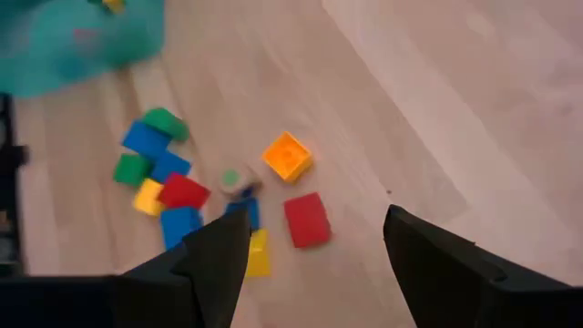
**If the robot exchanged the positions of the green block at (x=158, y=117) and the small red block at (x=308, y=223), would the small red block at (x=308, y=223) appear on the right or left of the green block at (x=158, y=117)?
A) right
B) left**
B) left

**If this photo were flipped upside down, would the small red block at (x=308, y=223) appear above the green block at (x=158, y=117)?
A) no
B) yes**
B) yes

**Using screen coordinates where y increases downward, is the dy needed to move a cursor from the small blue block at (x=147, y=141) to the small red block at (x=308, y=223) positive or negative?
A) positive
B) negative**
A) positive

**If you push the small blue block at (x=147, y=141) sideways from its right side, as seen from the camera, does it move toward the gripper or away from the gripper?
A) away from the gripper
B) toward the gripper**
A) away from the gripper

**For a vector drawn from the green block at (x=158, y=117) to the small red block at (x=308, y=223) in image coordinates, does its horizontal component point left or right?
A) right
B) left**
A) right

